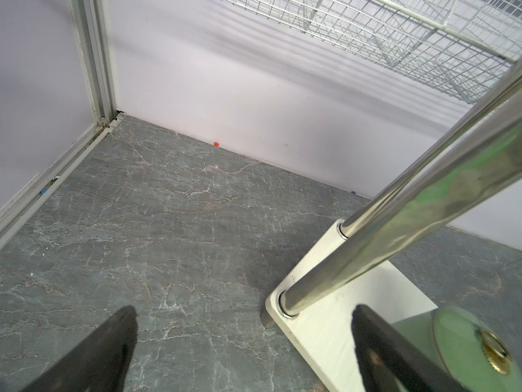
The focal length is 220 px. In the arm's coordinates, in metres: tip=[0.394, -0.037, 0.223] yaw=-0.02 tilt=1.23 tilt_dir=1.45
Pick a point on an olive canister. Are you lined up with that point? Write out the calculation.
Olive canister: pixel (466, 343)
Spot straight below the gripper: (185, 374)
Gap right in the picture ≈ 0.215 m
Gap up in the picture ≈ 0.011 m
Picture right, in the arm's axes = (cos(yaw), sin(yaw)) = (cos(-0.02), sin(-0.02)) = (1.000, -0.020)
Picture up, in the arm's axes = (-sin(yaw), cos(yaw)) = (0.020, 1.000)
Move = gap right × picture right + gap up × picture up = 0.215 × (1.000, -0.020) + 0.011 × (0.020, 1.000) = (0.215, 0.007) m
Goal = tip + move = (0.394, -0.037) + (0.215, 0.007) = (0.609, -0.030) m
Length of the move = √(0.215² + 0.007²) = 0.215 m
Lined up (within 0.02 m)? 0.215 ≥ 0.02, so no
